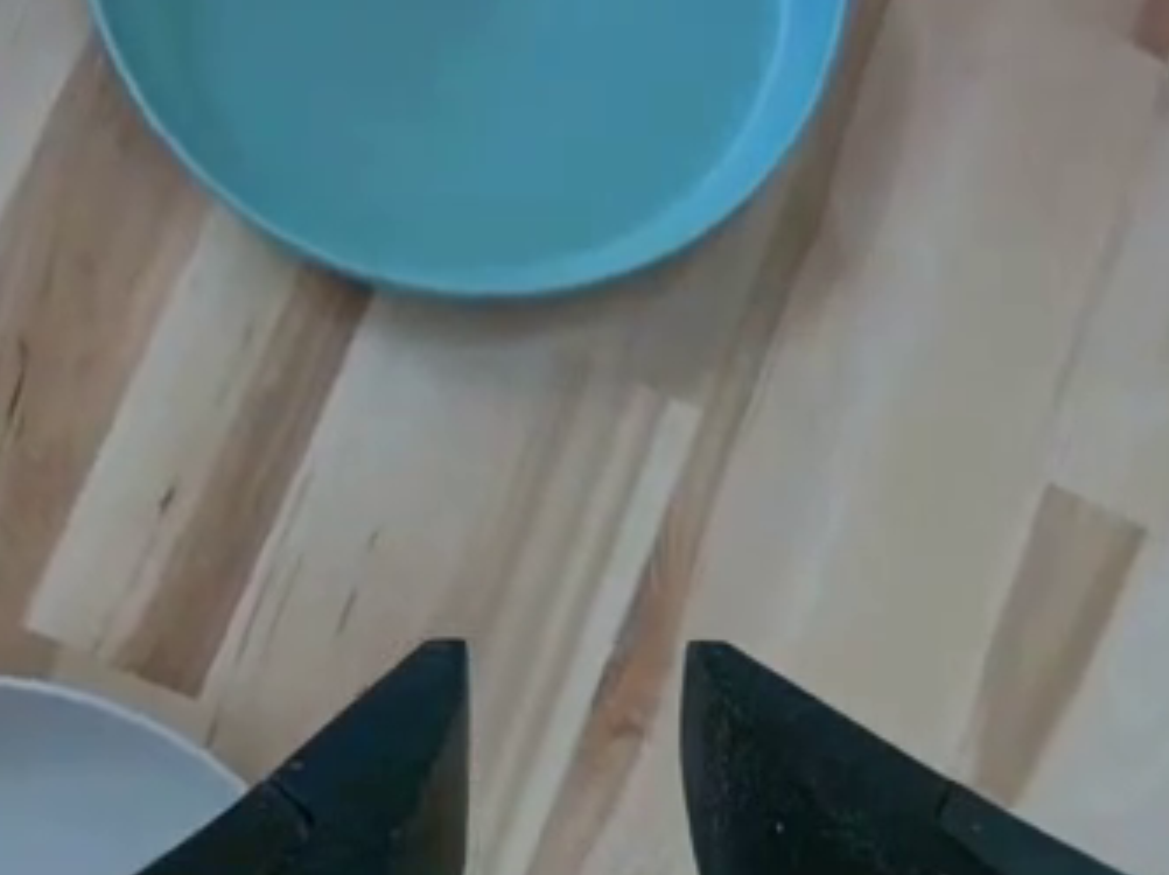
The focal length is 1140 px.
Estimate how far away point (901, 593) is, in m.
0.293
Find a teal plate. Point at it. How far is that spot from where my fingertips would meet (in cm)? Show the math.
Where the fingertips would meet: at (591, 694), depth ≈ 11.0 cm
Teal plate: at (474, 54), depth ≈ 28.8 cm
Forward = object depth - fingertip depth = 28.8 - 11.0 = 17.8 cm
Right of the fingertips ≈ -1.3 cm
Down from the fingertips ≈ -13.2 cm
Straight-line distance = √(forward² + right² + down²) = √(17.8² + (-1.3)² + (-13.2)²) = 22.2 cm
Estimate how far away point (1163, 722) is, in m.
0.300
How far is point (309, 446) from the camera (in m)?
0.275
